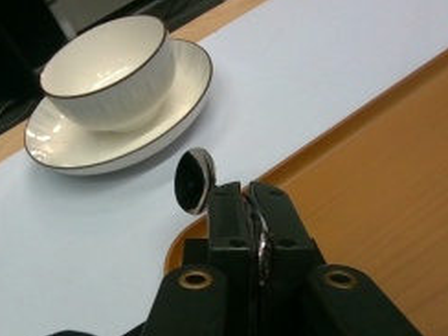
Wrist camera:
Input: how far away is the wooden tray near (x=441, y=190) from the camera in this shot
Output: about 9.1 in
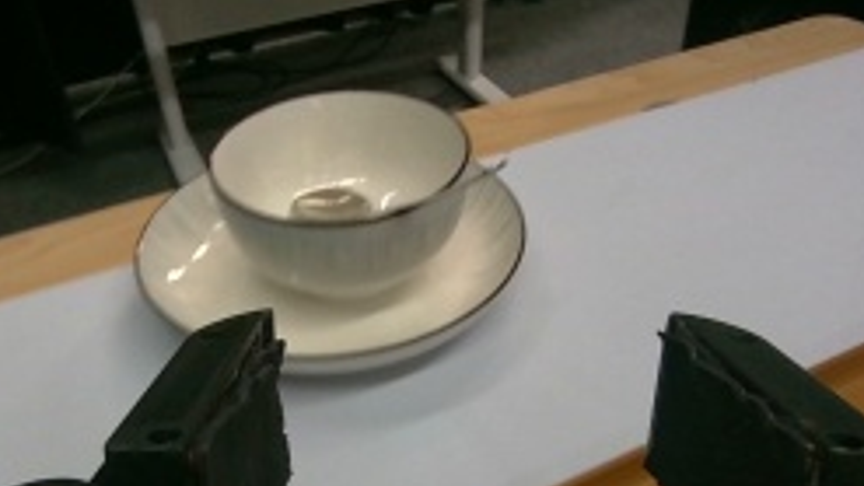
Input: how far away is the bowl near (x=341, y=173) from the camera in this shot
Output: about 14.9 in
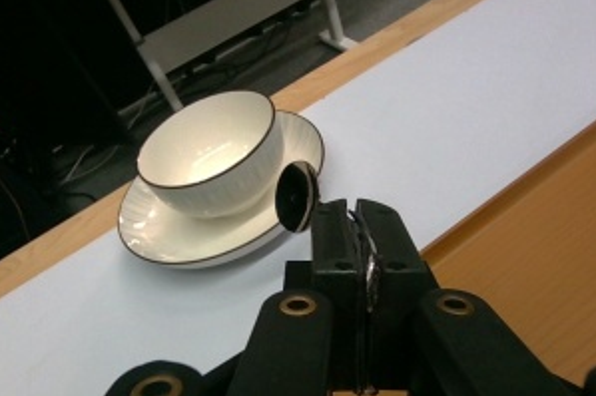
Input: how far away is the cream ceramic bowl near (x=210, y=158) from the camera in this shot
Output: about 14.8 in
